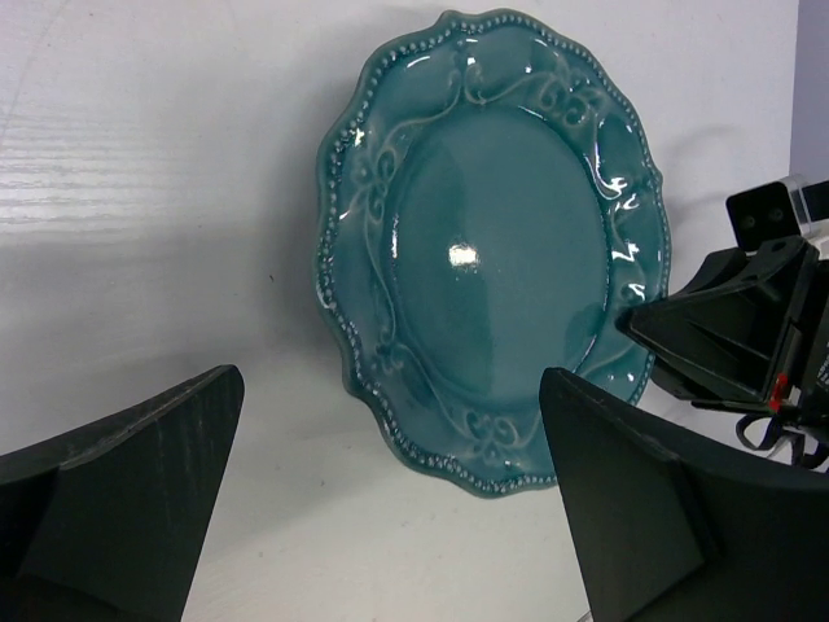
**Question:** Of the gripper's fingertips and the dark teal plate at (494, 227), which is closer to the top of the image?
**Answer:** The dark teal plate at (494, 227) is nearer the top of the image than the gripper's fingertips.

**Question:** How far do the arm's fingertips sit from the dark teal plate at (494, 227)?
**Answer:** My estimate: 3.9 in.

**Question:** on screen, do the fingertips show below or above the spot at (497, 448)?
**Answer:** In the image, the fingertips are above the spot at (497, 448).

